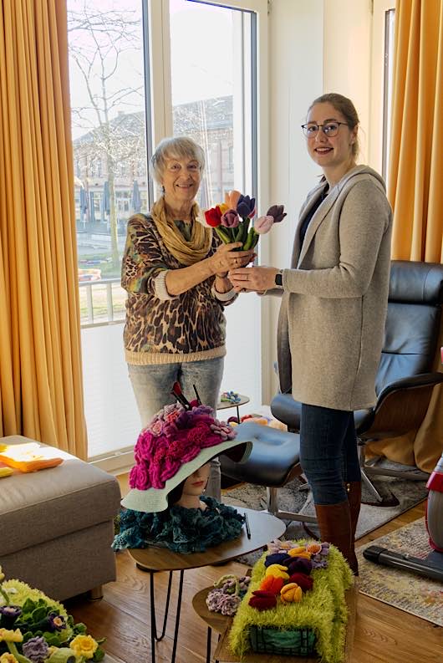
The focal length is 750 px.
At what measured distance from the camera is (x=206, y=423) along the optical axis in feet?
6.47

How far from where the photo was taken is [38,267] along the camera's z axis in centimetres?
302

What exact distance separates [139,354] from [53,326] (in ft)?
2.69

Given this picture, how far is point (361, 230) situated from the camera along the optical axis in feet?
6.72

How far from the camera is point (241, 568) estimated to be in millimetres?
2686

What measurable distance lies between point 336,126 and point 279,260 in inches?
87.9

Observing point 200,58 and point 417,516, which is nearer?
point 417,516

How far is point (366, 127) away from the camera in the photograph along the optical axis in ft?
13.8

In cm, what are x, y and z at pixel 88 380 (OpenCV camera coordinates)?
(-63, 23, 356)

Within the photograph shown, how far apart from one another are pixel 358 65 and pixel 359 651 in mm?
3076

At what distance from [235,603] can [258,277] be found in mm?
947

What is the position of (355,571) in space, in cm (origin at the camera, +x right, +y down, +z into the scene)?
(44, 80, 250)

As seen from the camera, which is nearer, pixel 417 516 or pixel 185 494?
pixel 185 494

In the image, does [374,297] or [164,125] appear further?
[164,125]

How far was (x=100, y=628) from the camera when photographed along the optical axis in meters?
2.35

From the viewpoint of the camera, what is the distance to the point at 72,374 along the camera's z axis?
10.6 feet

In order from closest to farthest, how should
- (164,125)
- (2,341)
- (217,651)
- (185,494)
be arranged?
1. (217,651)
2. (185,494)
3. (2,341)
4. (164,125)

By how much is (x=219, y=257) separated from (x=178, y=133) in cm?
175

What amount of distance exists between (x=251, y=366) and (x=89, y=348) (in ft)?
3.92

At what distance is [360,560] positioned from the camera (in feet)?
9.05

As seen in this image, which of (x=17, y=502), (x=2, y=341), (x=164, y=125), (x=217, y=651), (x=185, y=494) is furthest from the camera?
(x=164, y=125)

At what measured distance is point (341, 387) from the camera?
2150mm

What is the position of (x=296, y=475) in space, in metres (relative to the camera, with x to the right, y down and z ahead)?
(0.29, 0.56, 2.92)
